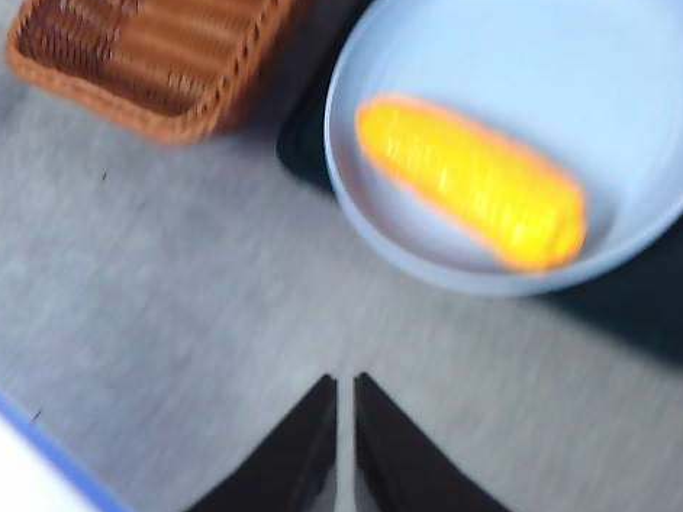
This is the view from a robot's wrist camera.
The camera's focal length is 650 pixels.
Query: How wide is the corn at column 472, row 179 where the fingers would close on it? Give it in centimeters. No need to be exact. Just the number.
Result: 5
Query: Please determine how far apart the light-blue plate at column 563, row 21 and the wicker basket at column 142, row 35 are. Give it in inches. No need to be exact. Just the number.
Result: 11
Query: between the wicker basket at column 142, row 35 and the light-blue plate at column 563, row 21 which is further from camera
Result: wicker basket
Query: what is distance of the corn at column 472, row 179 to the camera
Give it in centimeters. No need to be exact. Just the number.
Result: 30
